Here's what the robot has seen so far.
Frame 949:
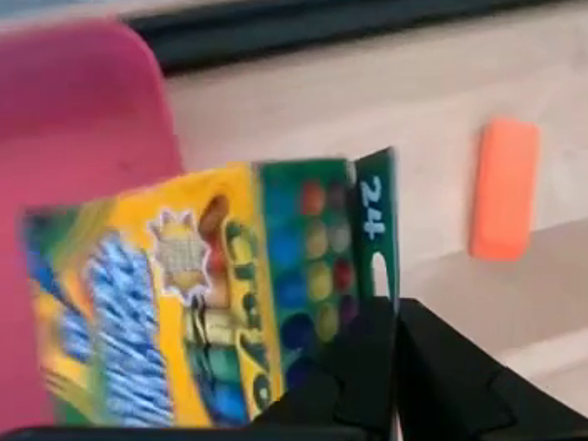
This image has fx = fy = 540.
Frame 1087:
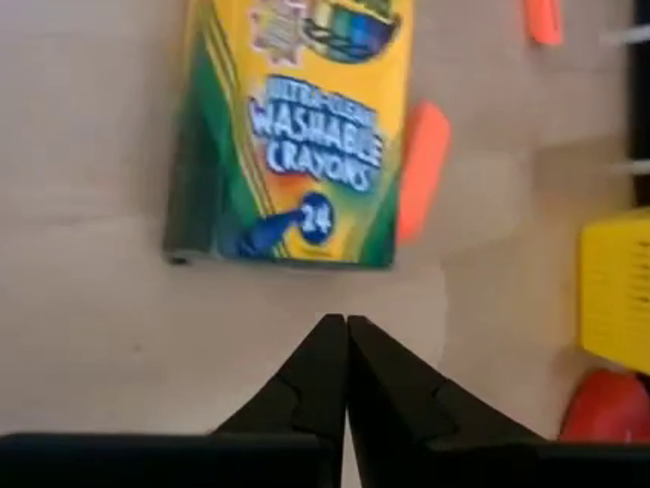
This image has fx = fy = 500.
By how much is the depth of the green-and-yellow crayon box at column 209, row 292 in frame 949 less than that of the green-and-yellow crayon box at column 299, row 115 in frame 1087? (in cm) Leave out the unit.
2.9
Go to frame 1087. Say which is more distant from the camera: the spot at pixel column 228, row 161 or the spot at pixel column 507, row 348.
spot at pixel column 507, row 348
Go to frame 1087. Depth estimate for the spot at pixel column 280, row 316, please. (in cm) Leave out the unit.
17.4
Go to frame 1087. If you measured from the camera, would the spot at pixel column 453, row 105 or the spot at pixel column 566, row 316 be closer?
spot at pixel column 453, row 105
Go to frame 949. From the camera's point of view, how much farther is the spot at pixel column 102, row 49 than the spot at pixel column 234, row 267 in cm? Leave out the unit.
5.2
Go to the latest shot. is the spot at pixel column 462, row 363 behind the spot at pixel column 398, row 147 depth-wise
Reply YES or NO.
YES.
